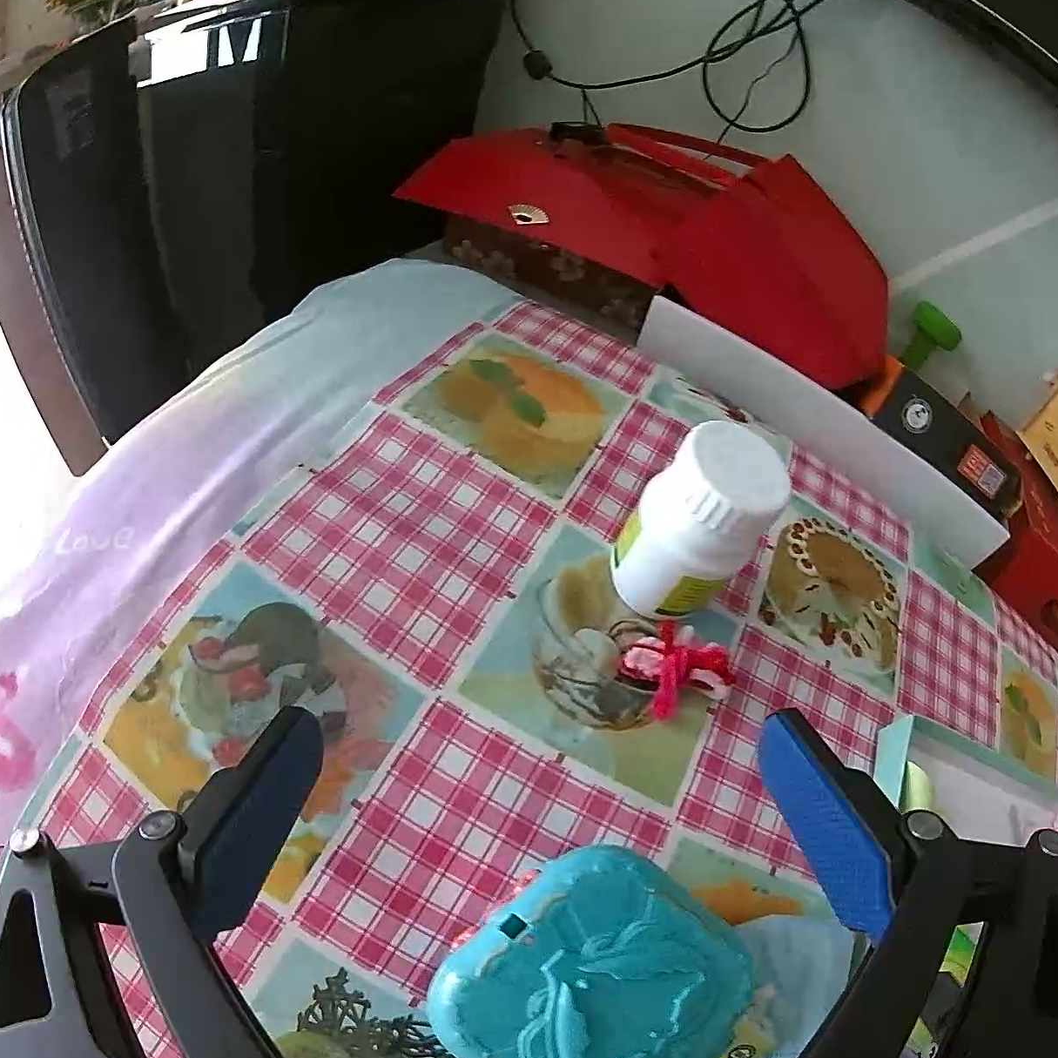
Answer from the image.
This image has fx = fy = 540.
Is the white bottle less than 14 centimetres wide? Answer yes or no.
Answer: yes
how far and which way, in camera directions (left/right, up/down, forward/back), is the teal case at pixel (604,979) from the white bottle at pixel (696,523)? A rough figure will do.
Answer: left by 5 centimetres, down by 13 centimetres, back by 10 centimetres
